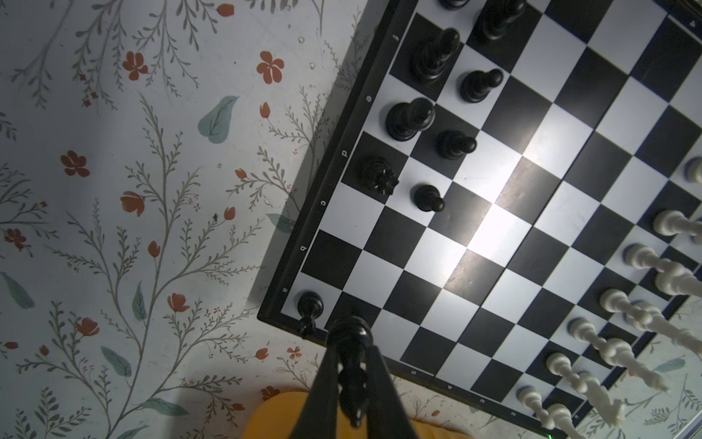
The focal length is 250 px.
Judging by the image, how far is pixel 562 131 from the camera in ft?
0.496

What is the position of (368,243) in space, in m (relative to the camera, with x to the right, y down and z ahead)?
(0.012, 0.015, 0.165)

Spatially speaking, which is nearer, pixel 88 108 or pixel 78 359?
pixel 88 108

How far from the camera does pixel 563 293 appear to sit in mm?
179

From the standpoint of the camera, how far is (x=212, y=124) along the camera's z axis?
0.521 ft

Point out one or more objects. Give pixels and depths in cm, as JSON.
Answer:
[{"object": "board", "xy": [494, 212], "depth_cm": 16.2}]

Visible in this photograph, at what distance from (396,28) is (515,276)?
168 millimetres

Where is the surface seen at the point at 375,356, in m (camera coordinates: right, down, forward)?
(0.008, 0.045, 0.086)

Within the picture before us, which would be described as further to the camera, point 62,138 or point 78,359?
point 78,359

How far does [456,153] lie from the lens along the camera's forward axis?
5.59 inches

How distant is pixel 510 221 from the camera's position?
0.538ft

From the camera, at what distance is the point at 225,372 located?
205 millimetres

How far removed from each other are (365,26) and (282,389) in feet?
0.860

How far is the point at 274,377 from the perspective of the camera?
0.208 metres

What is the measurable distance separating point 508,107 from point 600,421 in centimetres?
29.5

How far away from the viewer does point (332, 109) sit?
0.159 meters

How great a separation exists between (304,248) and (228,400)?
156 mm

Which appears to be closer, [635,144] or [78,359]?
[635,144]
